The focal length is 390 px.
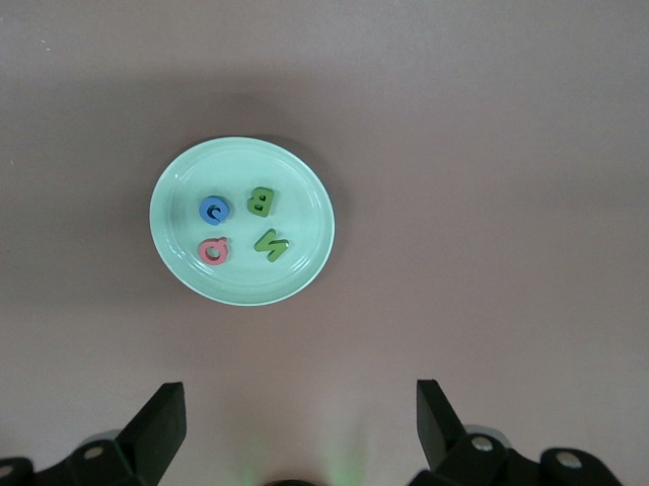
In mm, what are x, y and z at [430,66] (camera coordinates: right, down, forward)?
(102, -176, 385)

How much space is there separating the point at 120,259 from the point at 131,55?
22.6cm

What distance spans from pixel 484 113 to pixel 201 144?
29.0 cm

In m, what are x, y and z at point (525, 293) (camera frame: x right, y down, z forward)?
(0.256, 0.063, 0.502)

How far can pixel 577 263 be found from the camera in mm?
487

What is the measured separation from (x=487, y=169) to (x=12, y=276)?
56.9cm

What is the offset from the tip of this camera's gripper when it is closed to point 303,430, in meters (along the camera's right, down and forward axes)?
(-0.024, 0.225, 0.432)

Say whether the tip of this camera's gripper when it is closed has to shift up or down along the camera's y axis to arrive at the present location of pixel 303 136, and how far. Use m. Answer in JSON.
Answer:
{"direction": "up", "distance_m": 0.173}

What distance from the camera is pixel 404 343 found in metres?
0.530

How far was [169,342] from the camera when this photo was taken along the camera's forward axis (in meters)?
0.516

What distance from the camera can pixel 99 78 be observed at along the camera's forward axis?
37.9cm

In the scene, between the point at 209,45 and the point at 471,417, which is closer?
the point at 209,45

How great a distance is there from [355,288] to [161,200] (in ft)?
0.803

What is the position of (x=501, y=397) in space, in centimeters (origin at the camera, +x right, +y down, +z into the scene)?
(26.0, 22.8, 58.0)

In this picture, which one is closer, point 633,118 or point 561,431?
point 633,118

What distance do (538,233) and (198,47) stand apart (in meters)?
0.426

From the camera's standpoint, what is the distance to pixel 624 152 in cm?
42.8

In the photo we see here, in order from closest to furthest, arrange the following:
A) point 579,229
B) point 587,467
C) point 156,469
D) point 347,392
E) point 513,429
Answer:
point 587,467 → point 156,469 → point 579,229 → point 347,392 → point 513,429

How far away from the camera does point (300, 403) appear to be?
0.570 meters

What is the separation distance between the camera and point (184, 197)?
1.385 feet

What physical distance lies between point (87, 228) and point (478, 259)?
46.1 cm

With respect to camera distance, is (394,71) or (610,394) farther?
(610,394)

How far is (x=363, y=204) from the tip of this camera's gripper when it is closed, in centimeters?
30.4

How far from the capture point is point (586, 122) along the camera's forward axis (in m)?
0.413

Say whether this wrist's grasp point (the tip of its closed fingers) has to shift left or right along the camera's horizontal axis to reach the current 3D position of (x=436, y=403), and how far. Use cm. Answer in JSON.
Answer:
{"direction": "right", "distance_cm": 4.7}

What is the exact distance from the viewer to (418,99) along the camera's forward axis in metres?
0.398

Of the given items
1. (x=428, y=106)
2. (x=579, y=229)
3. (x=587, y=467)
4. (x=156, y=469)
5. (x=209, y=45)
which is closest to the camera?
(x=587, y=467)
